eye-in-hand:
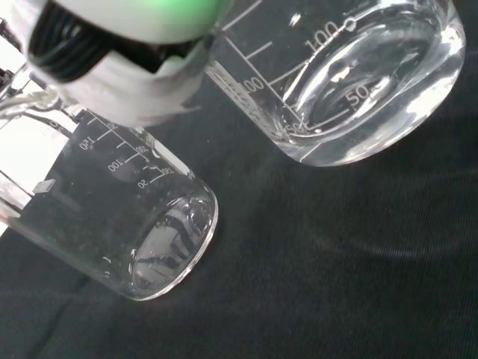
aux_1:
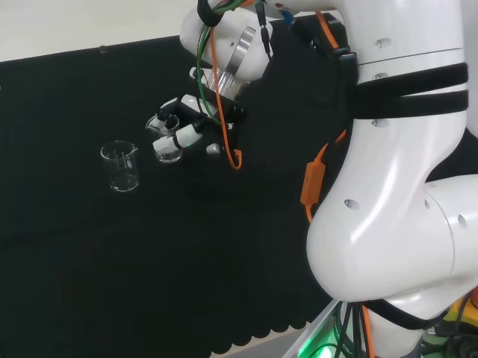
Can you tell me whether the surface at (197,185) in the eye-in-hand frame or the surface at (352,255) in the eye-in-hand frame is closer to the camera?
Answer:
The surface at (352,255) in the eye-in-hand frame.
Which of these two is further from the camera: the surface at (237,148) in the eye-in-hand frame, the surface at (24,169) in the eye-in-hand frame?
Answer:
The surface at (237,148) in the eye-in-hand frame.
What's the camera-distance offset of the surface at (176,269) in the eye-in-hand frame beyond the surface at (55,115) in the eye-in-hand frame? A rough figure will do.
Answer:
Approximately 3 centimetres.
